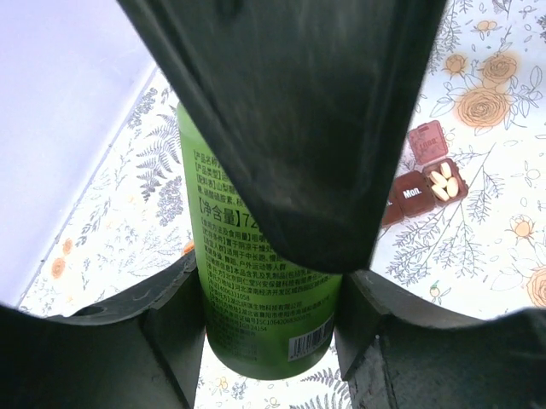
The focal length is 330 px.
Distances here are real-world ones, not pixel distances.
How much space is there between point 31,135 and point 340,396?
552 mm

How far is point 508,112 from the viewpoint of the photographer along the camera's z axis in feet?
0.996

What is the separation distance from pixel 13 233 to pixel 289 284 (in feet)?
2.107

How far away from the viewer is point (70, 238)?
56.8cm

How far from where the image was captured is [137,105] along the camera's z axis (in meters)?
0.561

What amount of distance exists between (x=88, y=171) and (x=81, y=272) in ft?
0.584

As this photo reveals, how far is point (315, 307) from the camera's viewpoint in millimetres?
99

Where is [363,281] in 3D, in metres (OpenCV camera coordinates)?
(0.026, 0.022, 0.099)

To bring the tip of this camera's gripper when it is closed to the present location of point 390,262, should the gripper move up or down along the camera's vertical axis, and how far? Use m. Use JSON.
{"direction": "down", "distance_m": 0.034}

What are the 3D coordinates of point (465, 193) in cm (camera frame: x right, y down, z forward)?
(17.1, -1.2, 29.6)

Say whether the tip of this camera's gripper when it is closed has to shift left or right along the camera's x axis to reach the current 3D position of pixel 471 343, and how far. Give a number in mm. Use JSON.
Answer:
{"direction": "right", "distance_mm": 29}

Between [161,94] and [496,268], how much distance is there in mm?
510

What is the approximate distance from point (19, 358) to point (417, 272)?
1.049 ft

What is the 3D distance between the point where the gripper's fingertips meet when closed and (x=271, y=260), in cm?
6.4

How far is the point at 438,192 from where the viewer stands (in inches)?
12.04

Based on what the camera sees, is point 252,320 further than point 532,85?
No

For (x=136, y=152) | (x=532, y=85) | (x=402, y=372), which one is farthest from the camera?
(x=136, y=152)

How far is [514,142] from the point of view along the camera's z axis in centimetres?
29.6

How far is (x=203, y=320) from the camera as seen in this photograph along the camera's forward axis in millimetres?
121

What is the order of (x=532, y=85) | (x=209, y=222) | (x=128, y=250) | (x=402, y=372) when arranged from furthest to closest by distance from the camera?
(x=128, y=250) → (x=532, y=85) → (x=209, y=222) → (x=402, y=372)

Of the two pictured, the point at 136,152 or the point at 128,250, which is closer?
the point at 128,250

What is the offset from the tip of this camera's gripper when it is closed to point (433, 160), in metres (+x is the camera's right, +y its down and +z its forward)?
(0.148, -0.062, 0.154)

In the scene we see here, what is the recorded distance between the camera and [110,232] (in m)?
0.522

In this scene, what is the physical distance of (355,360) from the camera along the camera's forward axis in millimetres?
97

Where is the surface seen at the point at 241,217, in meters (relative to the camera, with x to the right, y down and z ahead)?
(-0.008, 0.002, 0.080)

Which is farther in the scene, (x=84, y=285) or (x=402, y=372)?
(x=84, y=285)

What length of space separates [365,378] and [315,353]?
2.8cm
